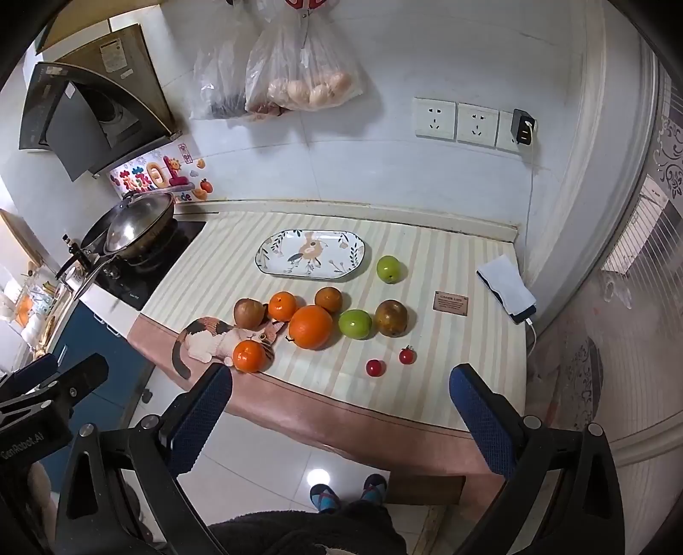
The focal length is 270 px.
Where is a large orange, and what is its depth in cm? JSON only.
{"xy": [311, 322], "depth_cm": 46.1}
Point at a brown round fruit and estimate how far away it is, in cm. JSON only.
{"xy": [392, 315], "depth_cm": 45.9}
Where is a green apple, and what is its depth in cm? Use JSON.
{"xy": [354, 322], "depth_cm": 47.1}
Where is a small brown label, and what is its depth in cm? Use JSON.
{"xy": [451, 303], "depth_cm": 51.2}
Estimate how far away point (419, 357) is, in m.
0.46
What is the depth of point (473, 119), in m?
0.40
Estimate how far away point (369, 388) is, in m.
0.43
